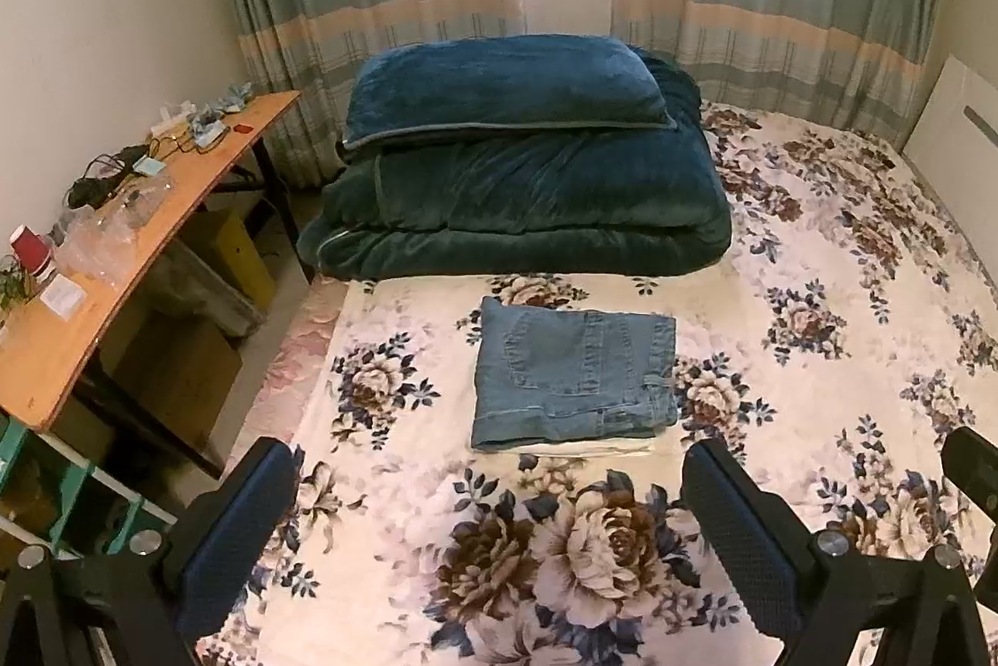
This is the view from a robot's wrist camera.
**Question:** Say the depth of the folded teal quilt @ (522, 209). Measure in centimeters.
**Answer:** 98.2 cm.

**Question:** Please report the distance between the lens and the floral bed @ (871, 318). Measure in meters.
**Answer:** 0.804 m.

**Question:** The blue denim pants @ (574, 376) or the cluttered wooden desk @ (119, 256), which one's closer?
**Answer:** The blue denim pants.

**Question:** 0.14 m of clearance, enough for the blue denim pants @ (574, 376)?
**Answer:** Nope.

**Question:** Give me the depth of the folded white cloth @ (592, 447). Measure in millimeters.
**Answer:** 692 mm.

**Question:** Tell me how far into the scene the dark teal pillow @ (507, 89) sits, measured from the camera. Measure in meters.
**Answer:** 1.017 m.

